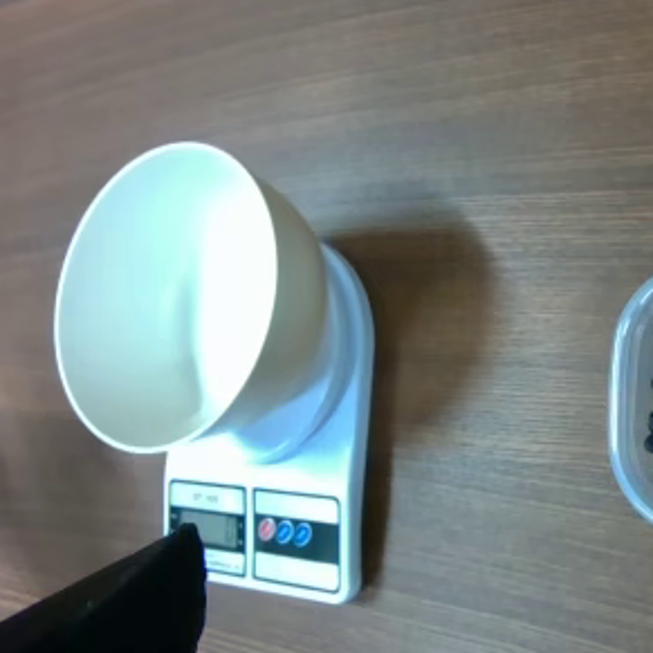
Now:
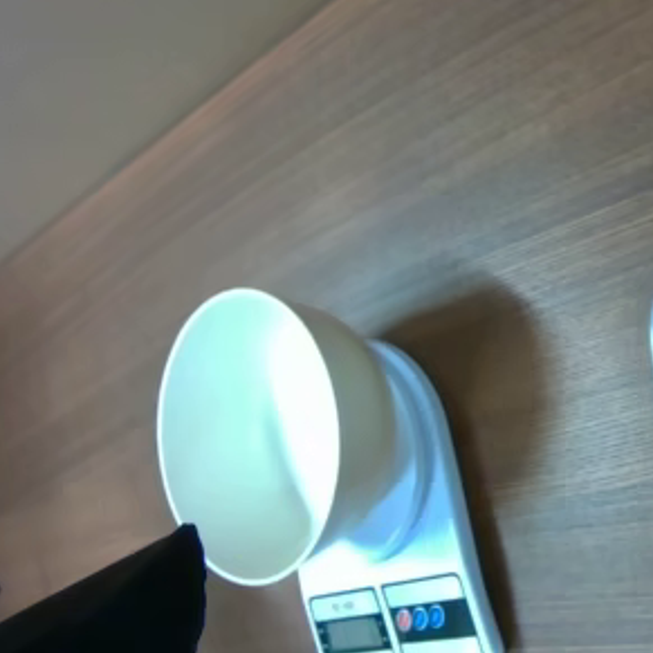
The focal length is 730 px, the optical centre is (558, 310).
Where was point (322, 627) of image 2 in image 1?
[175, 512]
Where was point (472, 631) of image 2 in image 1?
[334, 559]
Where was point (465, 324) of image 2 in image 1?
[422, 257]
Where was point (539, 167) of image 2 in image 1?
[548, 129]
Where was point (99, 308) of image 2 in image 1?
[26, 113]
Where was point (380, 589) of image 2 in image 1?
[252, 491]
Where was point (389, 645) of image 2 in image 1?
[243, 549]
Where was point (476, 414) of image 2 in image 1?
[406, 348]
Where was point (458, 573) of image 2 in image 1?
[339, 499]
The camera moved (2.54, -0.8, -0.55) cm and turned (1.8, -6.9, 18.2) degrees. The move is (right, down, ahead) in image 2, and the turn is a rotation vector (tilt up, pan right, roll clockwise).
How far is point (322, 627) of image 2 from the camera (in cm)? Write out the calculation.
In image 1: (175, 512)
Lens distortion: small
With the camera's turn undone = (175, 512) rotated by (-1.8, 6.9, -18.2) degrees = (357, 619)
Disparity in x = 357 - 322 = 35 px
Pixels from centre = 357 - 558 = -201 px
Depth = (focal length * move right - pixels from centre * move ahead) / disparity = (730 * 2.54 - (-201) * (-0.55)) / 35 = (1854.2 - 110.55) / 35 = 1743.65 / 35 = 49.8 cm
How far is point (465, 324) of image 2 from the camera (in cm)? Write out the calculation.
In image 1: (422, 257)
Lens distortion: small
With the camera's turn undone = (422, 257) rotated by (-1.8, 6.9, -18.2) degrees = (504, 311)
Disparity in x = 504 - 465 = 39 px
Pixels from centre = 504 - 558 = -54 px
Depth = (focal length * move right - pixels from centre * move ahead) / disparity = (730 * 2.54 - (-54) * (-0.55)) / 39 = (1854.2 - 29.7) / 39 = 1824.5 / 39 = 46.8 cm
